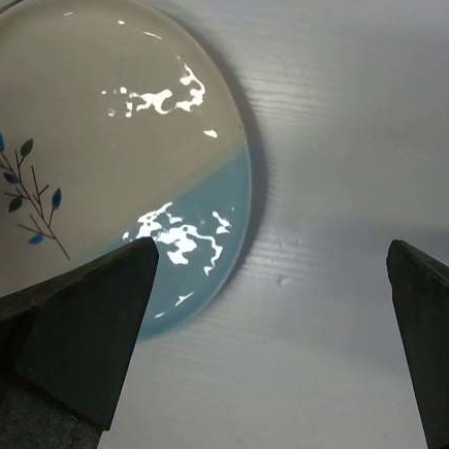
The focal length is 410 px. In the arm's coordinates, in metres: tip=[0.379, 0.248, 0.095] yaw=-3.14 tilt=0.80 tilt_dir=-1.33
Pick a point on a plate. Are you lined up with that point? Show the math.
Plate: at (96, 138)
Spot straight below the gripper: (308, 219)
Error right in the image ≈ -0.126 m
Error up in the image ≈ 0.044 m
Image right, in the arm's axes = (cos(yaw), sin(yaw)) = (cos(-3.14), sin(-3.14)) = (-1.000, -0.002)
Image up, in the arm's axes = (-sin(yaw), cos(yaw)) = (0.002, -1.000)
Move = error right × image right + error up × image up = -0.126 × (-1.000, -0.002) + 0.044 × (0.002, -1.000) = (0.126, -0.044) m
Goal = tip + move = (0.379, 0.248) + (0.126, -0.044) = (0.505, 0.204) m
Distance to move = √(0.126² + (-0.044)²) = 0.133 m
Lined up (within 0.02 m)? 0.133 ≥ 0.02, so no
